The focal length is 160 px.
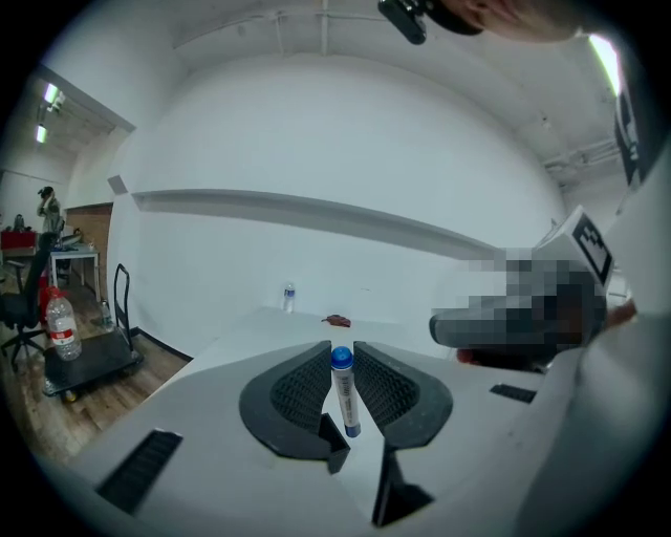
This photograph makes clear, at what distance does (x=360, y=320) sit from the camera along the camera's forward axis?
3.270ft

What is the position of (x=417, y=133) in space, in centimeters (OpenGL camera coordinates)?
(47.8, 79.7, -71.2)

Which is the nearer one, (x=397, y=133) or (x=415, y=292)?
(x=397, y=133)

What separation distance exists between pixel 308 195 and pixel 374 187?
0.35 meters

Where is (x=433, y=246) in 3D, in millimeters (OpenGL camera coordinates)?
(655, 142, -976)

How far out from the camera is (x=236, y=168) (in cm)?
73.6

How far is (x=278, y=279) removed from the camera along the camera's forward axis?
37.03 inches

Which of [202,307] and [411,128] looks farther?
[202,307]

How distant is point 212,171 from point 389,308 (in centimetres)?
142.9

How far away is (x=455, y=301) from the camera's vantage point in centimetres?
102.7

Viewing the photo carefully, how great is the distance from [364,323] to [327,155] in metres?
1.00

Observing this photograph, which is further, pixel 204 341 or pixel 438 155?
pixel 204 341

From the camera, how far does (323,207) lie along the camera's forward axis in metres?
0.89

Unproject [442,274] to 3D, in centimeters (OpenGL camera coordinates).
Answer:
(74.8, -4.6, -99.9)

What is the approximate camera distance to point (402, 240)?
0.96 meters

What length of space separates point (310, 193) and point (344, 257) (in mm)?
411

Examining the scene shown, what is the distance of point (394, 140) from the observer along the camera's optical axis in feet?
2.38

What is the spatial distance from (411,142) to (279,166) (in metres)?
0.76

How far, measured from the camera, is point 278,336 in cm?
65.6

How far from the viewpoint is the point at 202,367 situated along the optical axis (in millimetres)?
349

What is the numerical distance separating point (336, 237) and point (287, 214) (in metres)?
0.33
